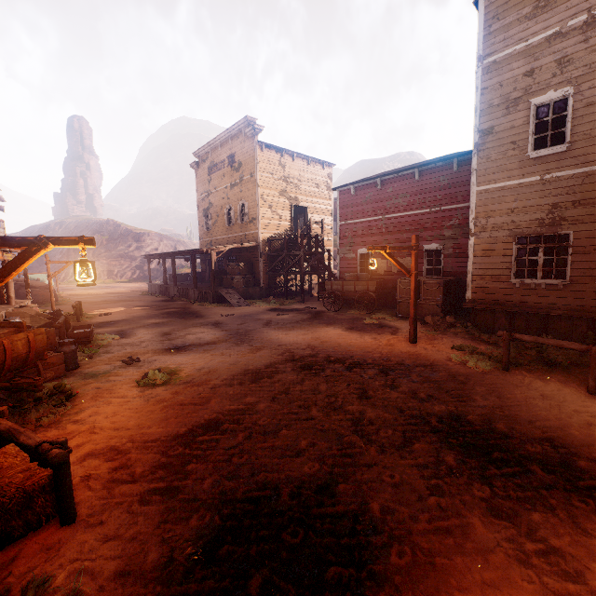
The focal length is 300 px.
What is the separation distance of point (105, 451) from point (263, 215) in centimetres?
1917

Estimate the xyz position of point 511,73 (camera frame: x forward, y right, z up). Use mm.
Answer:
(9297, 6668, 7016)

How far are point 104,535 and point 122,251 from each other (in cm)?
6315

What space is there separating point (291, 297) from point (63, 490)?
1836 cm

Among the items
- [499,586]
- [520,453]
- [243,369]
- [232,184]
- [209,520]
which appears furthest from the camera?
[232,184]

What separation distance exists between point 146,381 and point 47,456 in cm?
392

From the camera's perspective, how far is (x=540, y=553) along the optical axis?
8.75ft

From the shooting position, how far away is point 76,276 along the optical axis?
14.3 feet

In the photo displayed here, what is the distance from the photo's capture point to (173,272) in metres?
24.5

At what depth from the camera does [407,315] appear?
1351 cm

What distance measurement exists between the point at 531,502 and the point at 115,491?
4691 millimetres

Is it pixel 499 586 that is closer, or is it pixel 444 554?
pixel 499 586

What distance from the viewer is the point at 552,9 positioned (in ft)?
27.9

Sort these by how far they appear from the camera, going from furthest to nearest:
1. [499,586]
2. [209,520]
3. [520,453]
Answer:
[520,453] → [209,520] → [499,586]

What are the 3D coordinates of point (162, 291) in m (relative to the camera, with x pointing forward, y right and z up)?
(26.61, -12.10, 0.54)

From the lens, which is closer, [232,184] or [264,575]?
[264,575]

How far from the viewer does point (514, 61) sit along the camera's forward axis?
921 centimetres

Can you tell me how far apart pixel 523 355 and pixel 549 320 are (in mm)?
2247

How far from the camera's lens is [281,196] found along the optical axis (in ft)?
74.3

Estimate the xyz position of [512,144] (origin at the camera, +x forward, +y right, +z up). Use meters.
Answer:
(9.45, 6.80, 4.86)

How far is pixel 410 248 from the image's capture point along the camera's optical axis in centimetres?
904

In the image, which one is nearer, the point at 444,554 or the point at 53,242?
the point at 444,554

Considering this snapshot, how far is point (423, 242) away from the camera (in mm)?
14781
